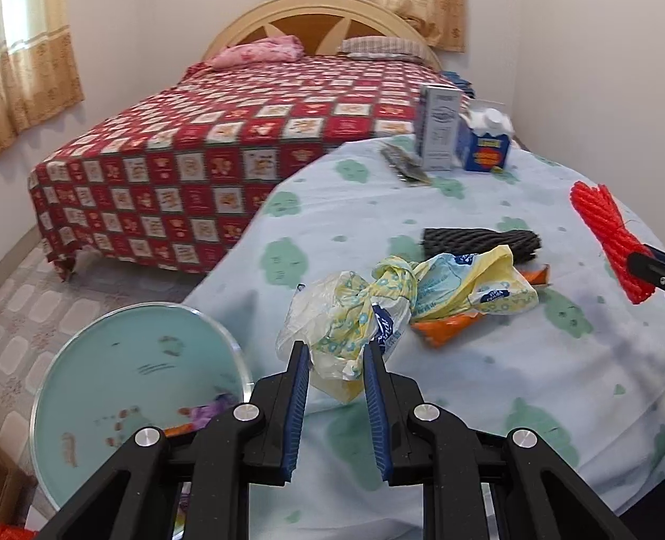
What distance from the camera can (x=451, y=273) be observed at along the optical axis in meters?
0.158

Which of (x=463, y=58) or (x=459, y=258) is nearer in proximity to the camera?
(x=459, y=258)

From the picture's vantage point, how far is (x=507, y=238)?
28.6 cm

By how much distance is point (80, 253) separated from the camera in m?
1.335

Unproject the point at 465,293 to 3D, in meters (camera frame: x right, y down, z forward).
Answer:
(0.068, 0.012, 0.157)

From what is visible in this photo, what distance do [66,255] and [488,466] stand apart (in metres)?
1.542

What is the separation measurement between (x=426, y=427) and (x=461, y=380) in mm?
151

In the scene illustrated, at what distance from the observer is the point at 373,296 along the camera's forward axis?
14.3cm

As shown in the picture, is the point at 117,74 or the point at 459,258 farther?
the point at 117,74

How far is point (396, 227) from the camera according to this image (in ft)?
1.135

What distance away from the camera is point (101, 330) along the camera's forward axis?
26.2cm

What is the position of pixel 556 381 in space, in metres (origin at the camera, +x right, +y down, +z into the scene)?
(0.166, 0.083, 0.190)

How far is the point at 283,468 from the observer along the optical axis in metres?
0.063

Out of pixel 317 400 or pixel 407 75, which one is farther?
pixel 407 75

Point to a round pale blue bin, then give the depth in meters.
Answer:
(134,378), 0.307 meters

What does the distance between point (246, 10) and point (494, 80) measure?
207.8 cm

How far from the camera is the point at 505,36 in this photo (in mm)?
1783

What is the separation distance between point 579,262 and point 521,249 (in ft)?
0.326
